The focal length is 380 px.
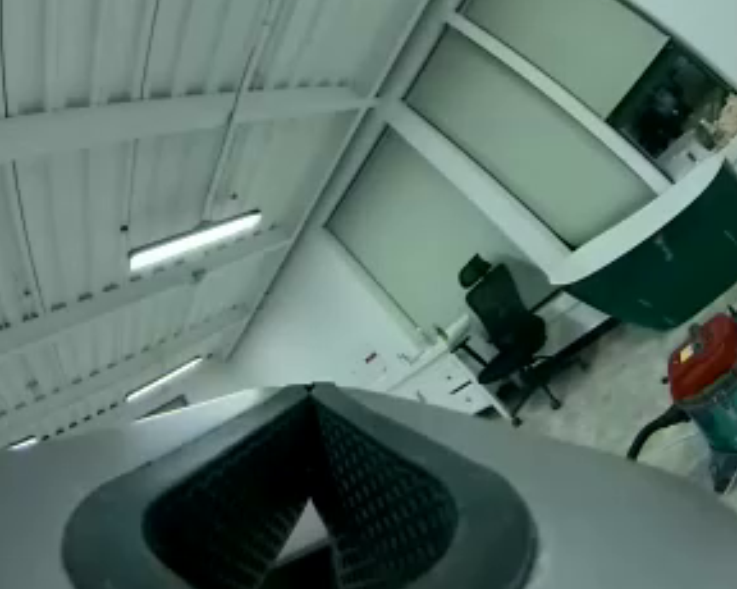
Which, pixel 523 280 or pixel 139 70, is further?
pixel 523 280

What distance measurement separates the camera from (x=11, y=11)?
857 mm

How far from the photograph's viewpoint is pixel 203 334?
16.550 ft

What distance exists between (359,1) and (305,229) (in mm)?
2683

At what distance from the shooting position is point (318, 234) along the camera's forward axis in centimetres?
438.3

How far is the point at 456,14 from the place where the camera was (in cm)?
257.3

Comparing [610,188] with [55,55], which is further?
[610,188]

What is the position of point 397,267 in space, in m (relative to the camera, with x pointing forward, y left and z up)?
(4.125, -0.313, 0.276)

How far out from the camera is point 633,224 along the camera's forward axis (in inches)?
94.73

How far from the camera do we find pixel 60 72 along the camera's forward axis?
1.244 m

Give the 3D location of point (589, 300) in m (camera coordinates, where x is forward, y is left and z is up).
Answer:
(2.283, -1.337, -0.081)

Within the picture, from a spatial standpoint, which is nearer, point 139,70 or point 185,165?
point 139,70

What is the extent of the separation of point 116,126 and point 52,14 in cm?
65.7

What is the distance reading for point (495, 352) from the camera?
3.389 metres

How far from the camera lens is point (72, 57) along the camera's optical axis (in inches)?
48.42

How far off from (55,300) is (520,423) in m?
3.687

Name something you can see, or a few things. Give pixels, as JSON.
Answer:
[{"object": "small vacuum", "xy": [733, 377]}]

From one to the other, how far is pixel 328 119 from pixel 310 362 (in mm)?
3370
